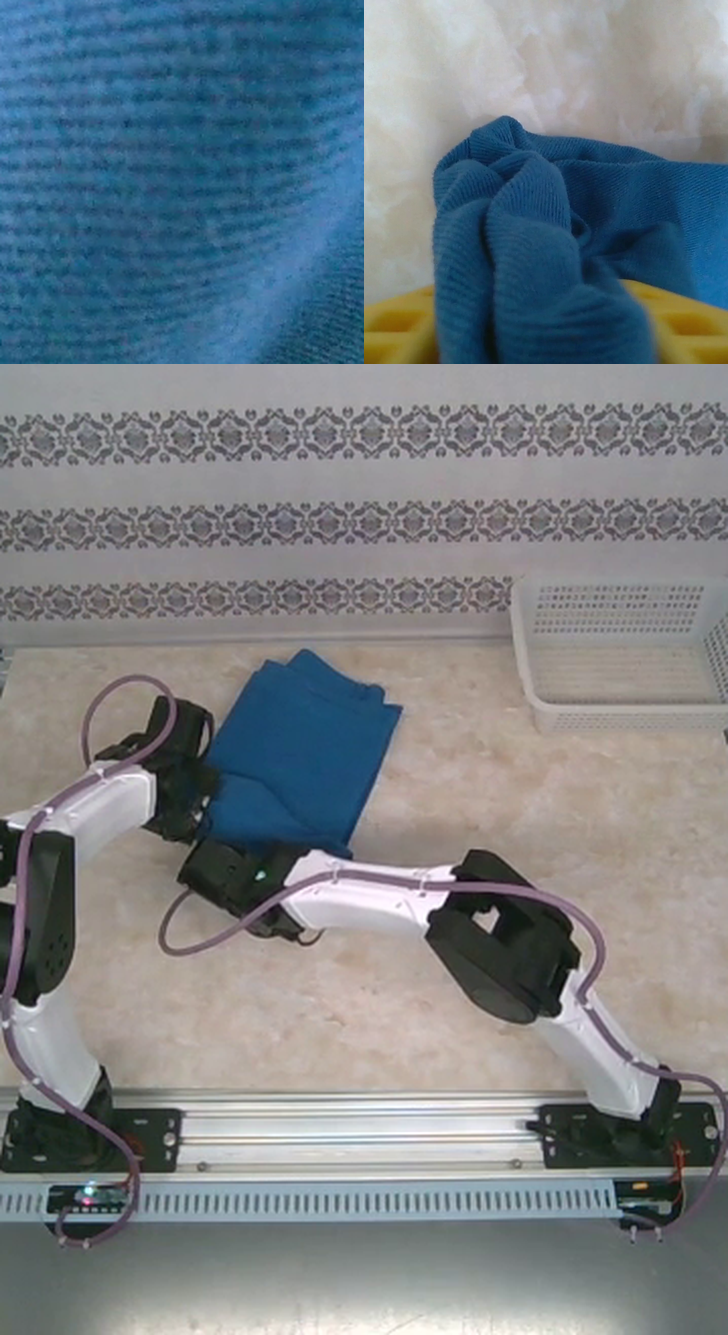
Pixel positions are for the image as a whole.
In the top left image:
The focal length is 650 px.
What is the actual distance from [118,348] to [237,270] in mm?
14

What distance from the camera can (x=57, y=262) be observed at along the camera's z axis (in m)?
0.058

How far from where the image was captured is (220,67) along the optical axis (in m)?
0.053

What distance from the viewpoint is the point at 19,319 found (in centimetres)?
5.9

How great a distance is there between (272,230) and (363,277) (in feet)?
0.097

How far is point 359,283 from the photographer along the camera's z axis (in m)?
0.086

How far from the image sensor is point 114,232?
0.057 metres

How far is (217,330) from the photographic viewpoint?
0.066 m

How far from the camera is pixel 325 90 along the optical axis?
55 mm

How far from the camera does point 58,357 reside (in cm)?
6.1

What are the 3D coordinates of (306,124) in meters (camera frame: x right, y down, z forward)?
(0.010, -0.005, 0.056)

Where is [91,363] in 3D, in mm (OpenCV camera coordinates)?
(-9, 18, 62)

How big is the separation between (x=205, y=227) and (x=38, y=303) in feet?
0.055

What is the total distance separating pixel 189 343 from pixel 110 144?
0.076 feet

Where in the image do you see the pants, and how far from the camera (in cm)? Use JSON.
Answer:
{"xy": [273, 101], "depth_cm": 5.4}
